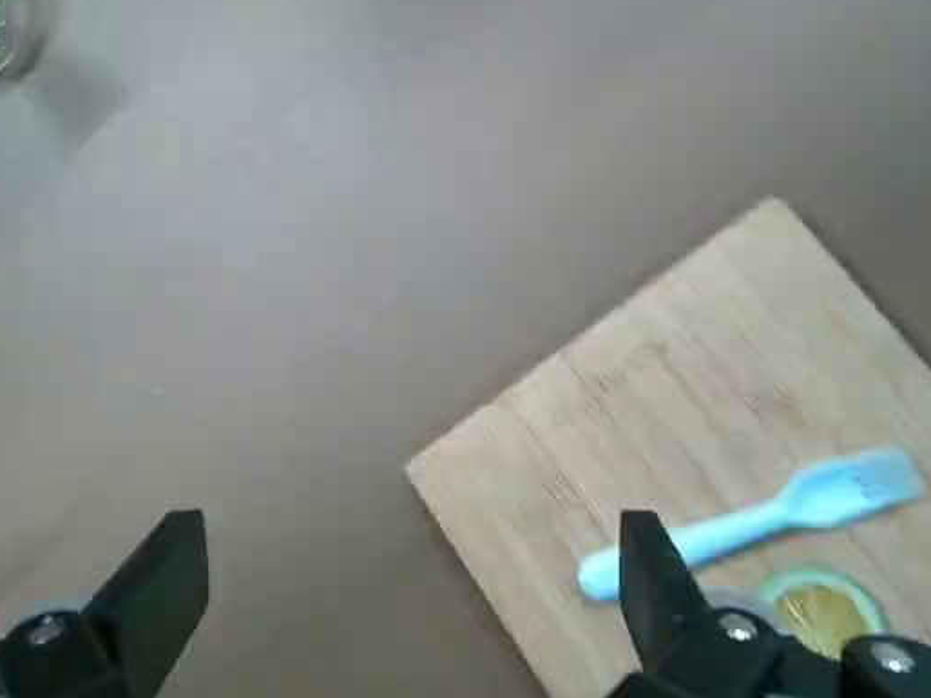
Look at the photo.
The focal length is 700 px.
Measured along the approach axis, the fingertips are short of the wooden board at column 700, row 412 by 0.18 meters.
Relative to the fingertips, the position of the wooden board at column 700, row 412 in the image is higher.
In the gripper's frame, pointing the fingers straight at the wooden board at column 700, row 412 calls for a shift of 0.13 meters right and 0.04 meters down.
